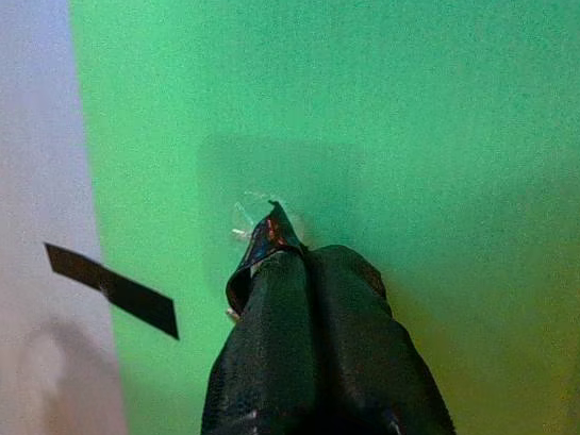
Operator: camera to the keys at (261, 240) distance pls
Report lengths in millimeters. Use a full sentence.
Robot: The keys at (261, 240) has a depth from the camera of 93mm.
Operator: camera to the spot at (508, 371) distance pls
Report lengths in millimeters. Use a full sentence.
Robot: The spot at (508, 371) has a depth from the camera of 90mm.
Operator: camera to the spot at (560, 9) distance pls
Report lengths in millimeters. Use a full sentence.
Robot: The spot at (560, 9) has a depth from the camera of 72mm.
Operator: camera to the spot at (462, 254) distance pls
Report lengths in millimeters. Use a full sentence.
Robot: The spot at (462, 254) has a depth from the camera of 90mm.
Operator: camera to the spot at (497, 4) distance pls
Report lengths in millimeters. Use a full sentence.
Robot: The spot at (497, 4) has a depth from the camera of 77mm.
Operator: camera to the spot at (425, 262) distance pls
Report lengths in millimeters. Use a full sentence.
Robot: The spot at (425, 262) has a depth from the camera of 95mm.
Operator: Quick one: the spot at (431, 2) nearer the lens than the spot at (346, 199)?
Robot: yes
